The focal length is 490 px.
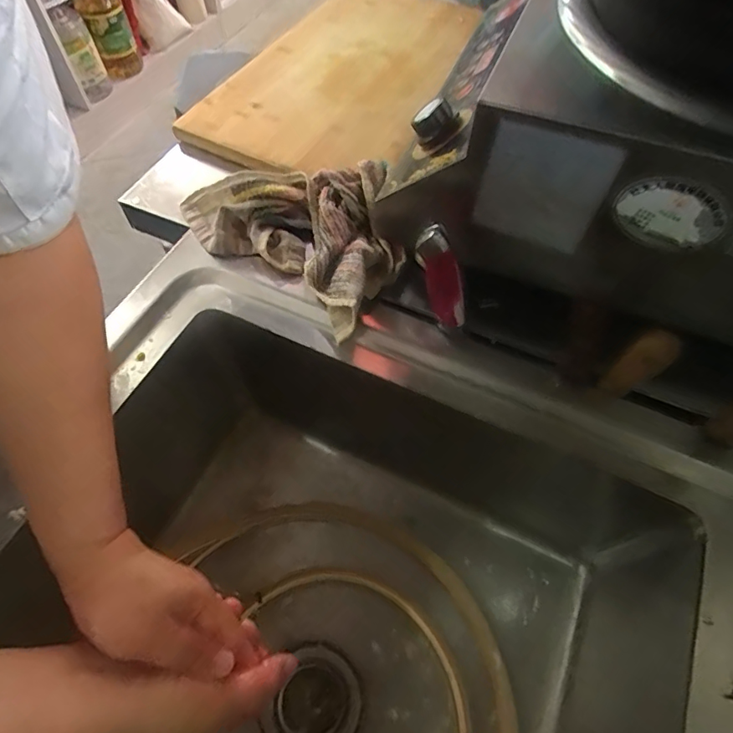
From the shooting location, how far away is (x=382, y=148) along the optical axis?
0.604 meters

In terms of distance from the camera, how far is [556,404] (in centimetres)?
44.9

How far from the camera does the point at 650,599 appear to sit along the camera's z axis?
551 millimetres

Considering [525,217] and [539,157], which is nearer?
[539,157]

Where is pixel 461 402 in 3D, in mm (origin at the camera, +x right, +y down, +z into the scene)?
(87, 33, 454)

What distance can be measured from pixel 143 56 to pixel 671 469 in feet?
8.286

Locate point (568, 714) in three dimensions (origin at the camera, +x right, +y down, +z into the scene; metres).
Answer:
(0.236, 0.406, 0.576)

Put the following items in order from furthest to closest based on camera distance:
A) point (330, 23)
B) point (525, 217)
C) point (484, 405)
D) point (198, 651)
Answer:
1. point (330, 23)
2. point (484, 405)
3. point (525, 217)
4. point (198, 651)

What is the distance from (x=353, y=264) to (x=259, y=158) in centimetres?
23.1

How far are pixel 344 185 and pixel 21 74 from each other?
0.323 metres

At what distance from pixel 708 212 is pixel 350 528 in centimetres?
50.5

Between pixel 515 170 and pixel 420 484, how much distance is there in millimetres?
410

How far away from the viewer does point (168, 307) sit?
509 mm

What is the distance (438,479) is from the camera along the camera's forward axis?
643mm

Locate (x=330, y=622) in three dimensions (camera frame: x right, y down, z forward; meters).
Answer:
(-0.043, 0.306, 0.590)

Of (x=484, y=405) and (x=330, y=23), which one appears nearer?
(x=484, y=405)

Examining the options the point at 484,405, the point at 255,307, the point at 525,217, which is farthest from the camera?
the point at 255,307

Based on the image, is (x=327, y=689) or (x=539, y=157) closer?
(x=539, y=157)

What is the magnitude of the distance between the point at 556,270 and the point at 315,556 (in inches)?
17.40

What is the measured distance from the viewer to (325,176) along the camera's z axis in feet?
1.771

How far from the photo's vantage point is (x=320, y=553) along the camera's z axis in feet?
2.056

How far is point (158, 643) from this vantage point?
0.315 meters

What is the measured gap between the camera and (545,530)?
2.026ft
